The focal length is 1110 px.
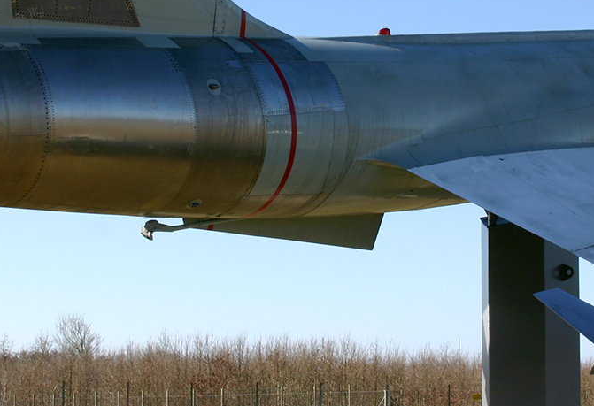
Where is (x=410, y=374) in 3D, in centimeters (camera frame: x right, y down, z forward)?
(556, 839, 5493)

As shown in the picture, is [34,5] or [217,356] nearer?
[34,5]

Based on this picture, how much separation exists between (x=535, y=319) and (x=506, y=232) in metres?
0.82

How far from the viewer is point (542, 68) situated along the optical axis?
1010cm

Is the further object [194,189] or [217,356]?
[217,356]

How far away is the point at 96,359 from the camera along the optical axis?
216 ft

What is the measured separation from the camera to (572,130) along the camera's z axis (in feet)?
32.5

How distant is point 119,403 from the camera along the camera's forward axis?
55.9 m

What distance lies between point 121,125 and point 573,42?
5.07m

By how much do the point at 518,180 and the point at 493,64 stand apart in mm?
1385

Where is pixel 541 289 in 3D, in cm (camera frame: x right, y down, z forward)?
(219, 77, 995)

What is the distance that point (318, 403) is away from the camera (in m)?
49.8

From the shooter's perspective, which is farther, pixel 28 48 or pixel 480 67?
pixel 480 67

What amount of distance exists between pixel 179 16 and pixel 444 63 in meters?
2.47

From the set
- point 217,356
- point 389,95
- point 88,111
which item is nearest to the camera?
point 88,111

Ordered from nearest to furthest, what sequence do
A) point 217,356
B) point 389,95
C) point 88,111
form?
1. point 88,111
2. point 389,95
3. point 217,356

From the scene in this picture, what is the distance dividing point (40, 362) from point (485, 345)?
61484 mm

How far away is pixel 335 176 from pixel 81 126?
89.2 inches

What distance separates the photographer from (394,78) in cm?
929

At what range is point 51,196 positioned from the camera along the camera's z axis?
25.6 ft

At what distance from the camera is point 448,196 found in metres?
9.88

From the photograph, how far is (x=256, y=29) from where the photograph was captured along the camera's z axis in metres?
9.06

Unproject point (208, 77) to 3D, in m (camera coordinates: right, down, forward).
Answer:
(-0.66, -0.93, 8.21)
